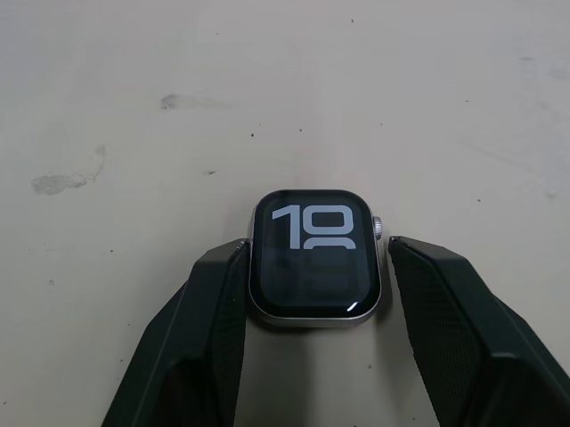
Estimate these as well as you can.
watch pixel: x=313, y=253
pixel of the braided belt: Braided belt not found.
